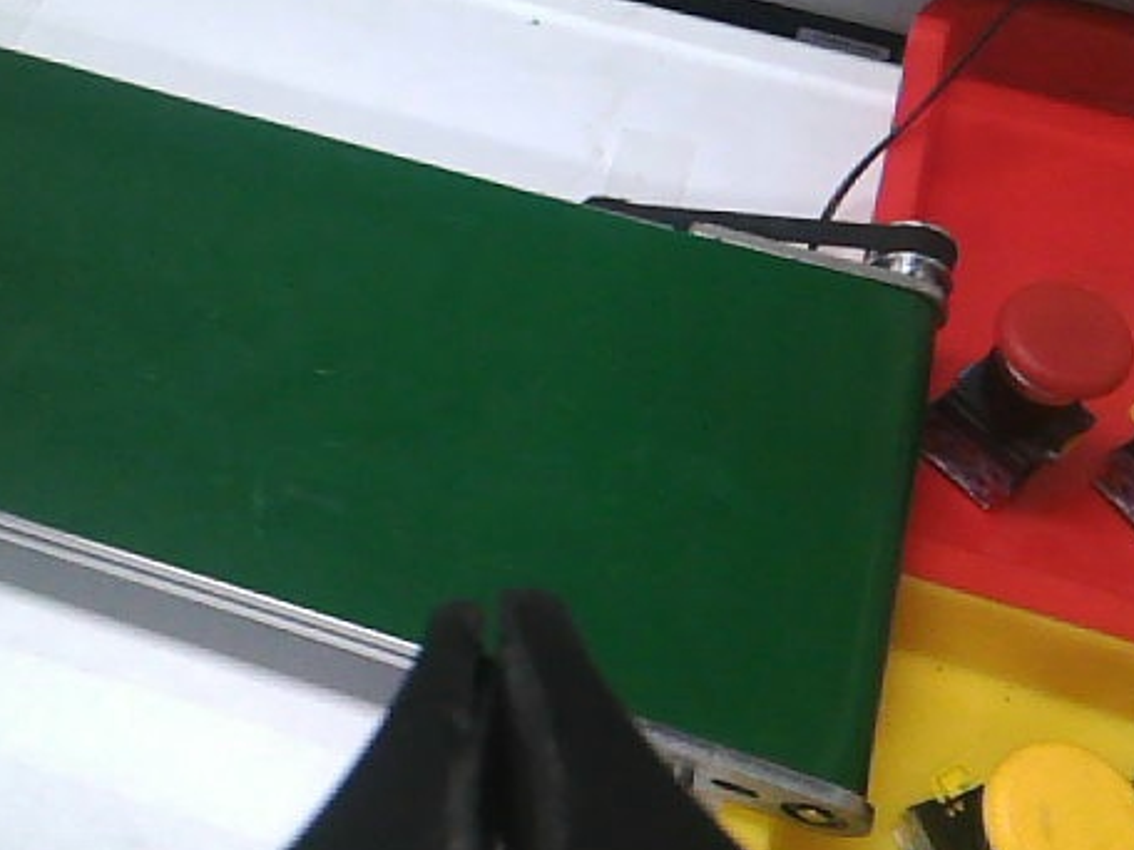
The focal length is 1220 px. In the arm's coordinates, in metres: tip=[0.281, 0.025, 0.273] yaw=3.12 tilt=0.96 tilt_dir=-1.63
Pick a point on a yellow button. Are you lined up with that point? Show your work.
Yellow button: pixel (1070, 836)
Going straight down, the gripper lands: below the picture
Error right in the picture ≈ 0.134 m
Error up in the picture ≈ 0.029 m
Picture right, in the arm's axes = (cos(yaw), sin(yaw)) = (cos(3.12), sin(3.12)) = (-1.000, 0.022)
Picture up, in the arm's axes = (-sin(yaw), cos(yaw)) = (-0.022, -1.000)
Move = error right × picture right + error up × picture up = 0.134 × (-1.000, 0.022) + 0.029 × (-0.022, -1.000) = (-0.135, -0.026) m
Target = tip + move = (0.281, 0.025) + (-0.135, -0.026) = (0.146, -0.001) m
Length of the move = √((-0.135)² + (-0.026)²) = 0.137 m
Lined up (within 0.02 m)? 0.137 ≥ 0.02, so no
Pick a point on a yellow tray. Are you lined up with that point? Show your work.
Yellow tray: pixel (986, 677)
Going straight down, the gripper lands: below the picture
Error right in the picture ≈ 0.155 m
Error up in the picture ≈ 0.090 m
Picture right, in the arm's axes = (cos(yaw), sin(yaw)) = (cos(3.12), sin(3.12)) = (-1.000, 0.022)
Picture up, in the arm's axes = (-sin(yaw), cos(yaw)) = (-0.022, -1.000)
Move = error right × picture right + error up × picture up = 0.155 × (-1.000, 0.022) + 0.090 × (-0.022, -1.000) = (-0.157, -0.087) m
Target = tip + move = (0.281, 0.025) + (-0.157, -0.087) = (0.124, -0.062) m
Length of the move = √((-0.157)² + (-0.087)²) = 0.179 m
Lined up (within 0.02 m)? 0.179 ≥ 0.02, so no
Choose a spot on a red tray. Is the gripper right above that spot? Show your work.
Red tray: pixel (1107, 152)
Going straight down, the gripper lands: below the picture
Error right in the picture ≈ 0.247 m
Error up in the picture ≈ 0.295 m
Picture right, in the arm's axes = (cos(yaw), sin(yaw)) = (cos(3.12), sin(3.12)) = (-1.000, 0.022)
Picture up, in the arm's axes = (-sin(yaw), cos(yaw)) = (-0.022, -1.000)
Move = error right × picture right + error up × picture up = 0.247 × (-1.000, 0.022) + 0.295 × (-0.022, -1.000) = (-0.253, -0.290) m
Target = tip + move = (0.281, 0.025) + (-0.253, -0.290) = (0.028, -0.265) m
Length of the move = √((-0.253)² + (-0.290)²) = 0.385 m
Lined up (within 0.02 m)? 0.385 ≥ 0.02, so no
